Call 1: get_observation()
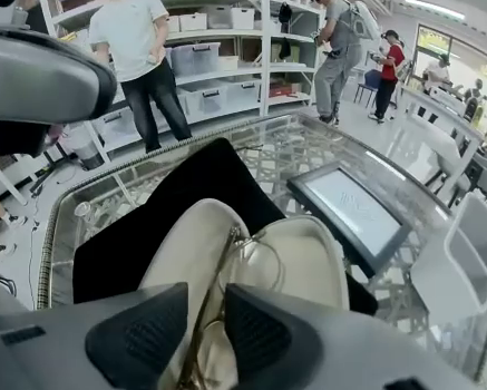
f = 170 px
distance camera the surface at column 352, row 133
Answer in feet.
6.7 ft.

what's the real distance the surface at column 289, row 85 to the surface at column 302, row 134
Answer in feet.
8.3 ft.

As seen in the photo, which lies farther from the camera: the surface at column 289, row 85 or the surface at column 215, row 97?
The surface at column 289, row 85.

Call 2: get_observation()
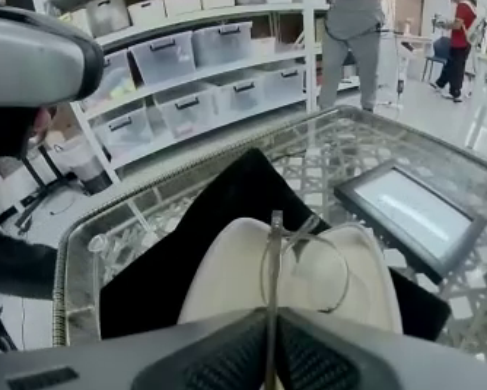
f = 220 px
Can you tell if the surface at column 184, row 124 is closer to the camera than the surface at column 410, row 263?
No.

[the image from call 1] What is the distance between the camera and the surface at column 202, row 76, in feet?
4.7 ft.

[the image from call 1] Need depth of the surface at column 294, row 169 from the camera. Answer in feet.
1.0 ft.

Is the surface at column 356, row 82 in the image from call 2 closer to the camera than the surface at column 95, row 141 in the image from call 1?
No.

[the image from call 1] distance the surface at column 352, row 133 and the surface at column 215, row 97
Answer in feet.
5.9 ft.

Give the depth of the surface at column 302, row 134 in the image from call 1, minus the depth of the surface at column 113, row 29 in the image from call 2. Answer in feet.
-2.6 ft.

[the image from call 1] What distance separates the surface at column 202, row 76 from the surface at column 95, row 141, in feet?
4.0 ft.

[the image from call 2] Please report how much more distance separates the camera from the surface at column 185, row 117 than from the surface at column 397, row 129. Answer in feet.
4.3 ft.

